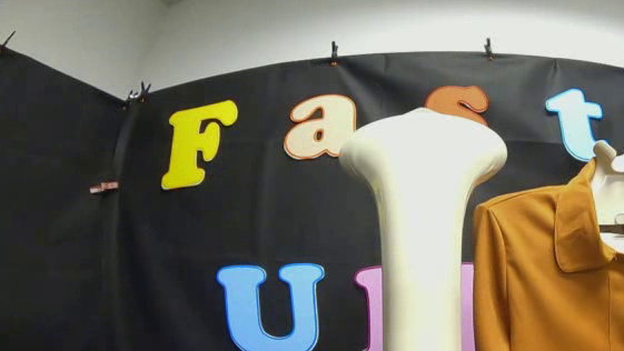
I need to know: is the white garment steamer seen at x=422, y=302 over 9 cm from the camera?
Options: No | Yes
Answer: Yes
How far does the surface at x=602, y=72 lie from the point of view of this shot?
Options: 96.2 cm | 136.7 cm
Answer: 96.2 cm
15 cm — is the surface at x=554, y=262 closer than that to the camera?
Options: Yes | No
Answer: No
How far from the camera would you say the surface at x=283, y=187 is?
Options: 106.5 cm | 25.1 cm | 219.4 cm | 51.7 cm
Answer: 106.5 cm
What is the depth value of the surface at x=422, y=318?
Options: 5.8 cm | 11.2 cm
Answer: 11.2 cm
